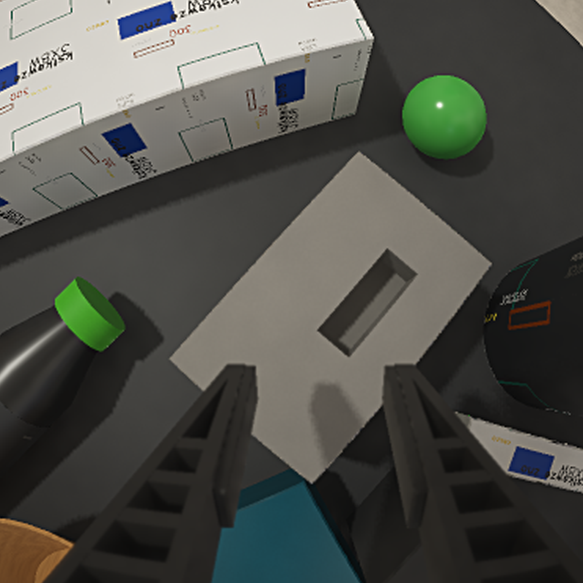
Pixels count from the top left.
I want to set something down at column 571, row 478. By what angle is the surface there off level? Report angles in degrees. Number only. 1
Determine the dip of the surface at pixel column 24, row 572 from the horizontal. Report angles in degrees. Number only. 60
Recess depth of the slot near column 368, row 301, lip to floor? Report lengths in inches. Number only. 0.7
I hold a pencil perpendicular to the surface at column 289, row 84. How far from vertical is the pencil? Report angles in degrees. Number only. 90
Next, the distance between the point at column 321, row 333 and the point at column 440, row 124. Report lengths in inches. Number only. 4.0
